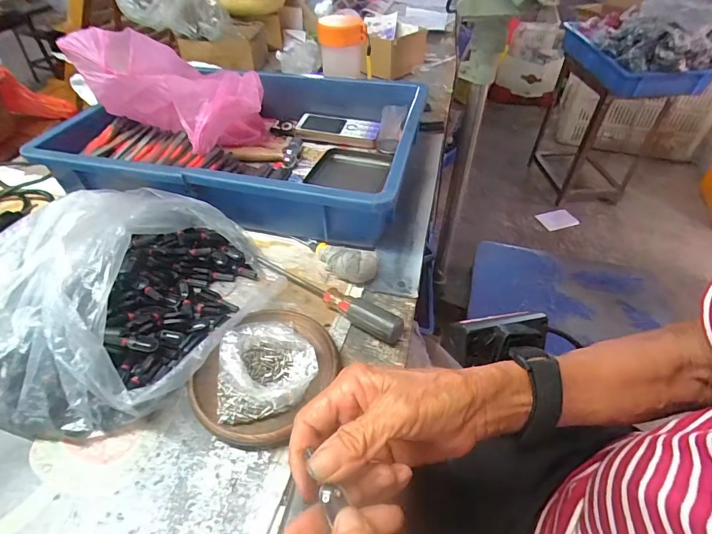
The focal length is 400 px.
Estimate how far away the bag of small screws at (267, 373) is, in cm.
31.8
